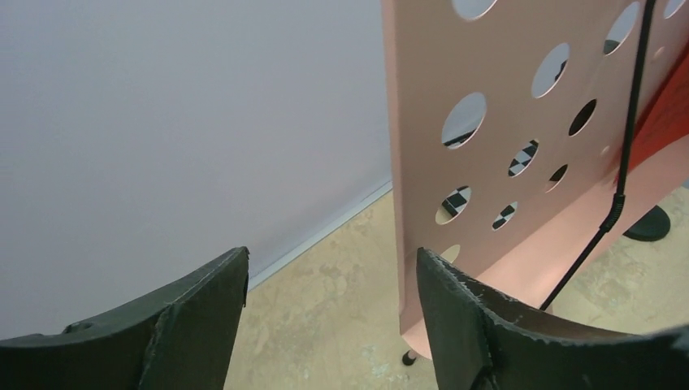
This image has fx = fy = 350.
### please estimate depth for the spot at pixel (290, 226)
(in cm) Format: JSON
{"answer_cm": 74.4}

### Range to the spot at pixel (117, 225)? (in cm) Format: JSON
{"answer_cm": 50.8}

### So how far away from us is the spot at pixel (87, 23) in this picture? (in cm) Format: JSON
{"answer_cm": 37.7}

